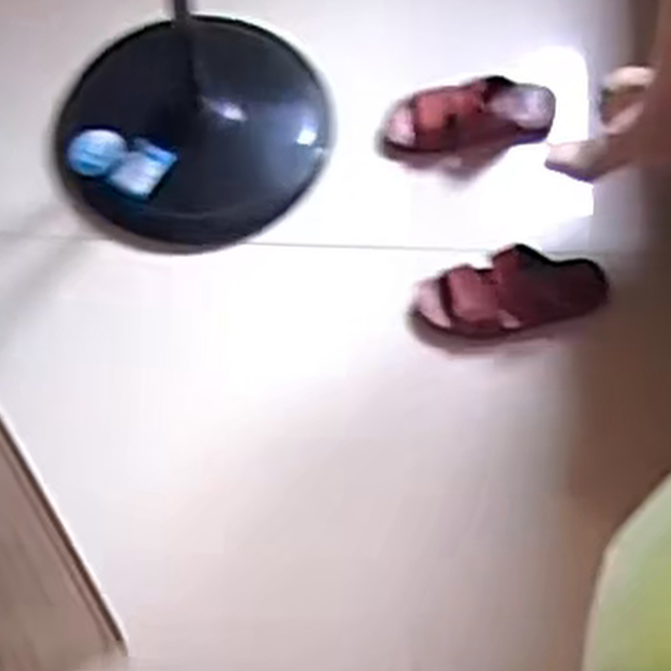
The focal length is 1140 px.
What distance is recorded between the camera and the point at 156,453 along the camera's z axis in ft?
4.888

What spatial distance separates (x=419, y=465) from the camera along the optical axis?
4.811 ft

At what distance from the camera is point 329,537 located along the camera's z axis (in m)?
1.469

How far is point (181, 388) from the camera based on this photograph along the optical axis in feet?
4.981

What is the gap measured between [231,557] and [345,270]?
424 mm

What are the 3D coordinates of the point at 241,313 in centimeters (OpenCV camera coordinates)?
(-12.7, -2.6, 156.6)

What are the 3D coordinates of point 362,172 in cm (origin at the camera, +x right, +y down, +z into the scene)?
(3.8, -22.2, 163.8)

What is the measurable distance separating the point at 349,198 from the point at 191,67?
27.2cm

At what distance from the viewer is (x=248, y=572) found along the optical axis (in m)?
1.464

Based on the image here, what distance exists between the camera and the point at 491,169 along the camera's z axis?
167.9cm

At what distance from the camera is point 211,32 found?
1.588m

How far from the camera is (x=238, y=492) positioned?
148.6cm

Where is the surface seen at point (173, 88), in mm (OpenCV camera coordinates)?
(-214, -321, 1569)

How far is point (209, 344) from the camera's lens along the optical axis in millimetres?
1546

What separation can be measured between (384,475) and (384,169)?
442mm

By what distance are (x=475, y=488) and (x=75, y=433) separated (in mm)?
519

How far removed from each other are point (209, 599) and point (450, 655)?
12.53 inches

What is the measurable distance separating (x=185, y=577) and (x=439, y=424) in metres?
0.384
